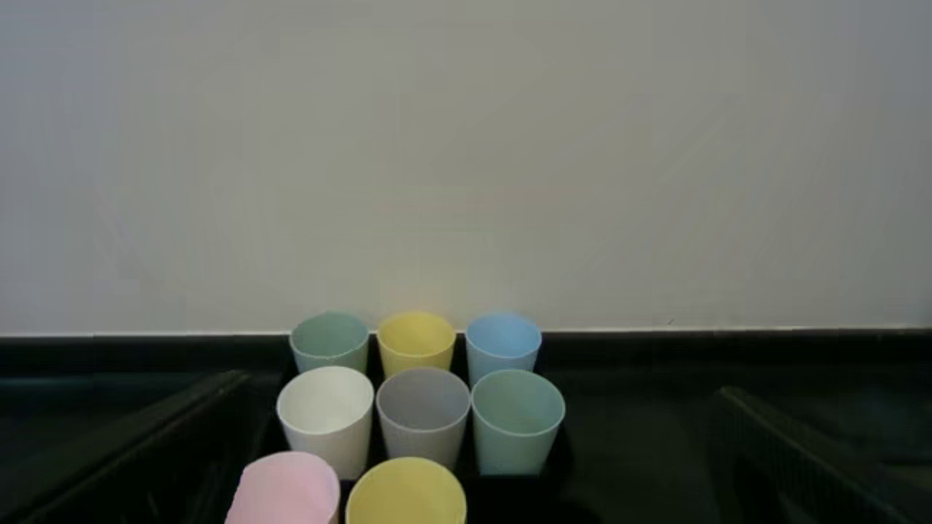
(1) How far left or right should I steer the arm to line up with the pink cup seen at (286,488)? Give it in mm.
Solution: Maybe 122 mm to the left.
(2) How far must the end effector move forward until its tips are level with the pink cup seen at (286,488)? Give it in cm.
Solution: About 13.4 cm.
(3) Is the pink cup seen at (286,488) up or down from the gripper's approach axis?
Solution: It's down.
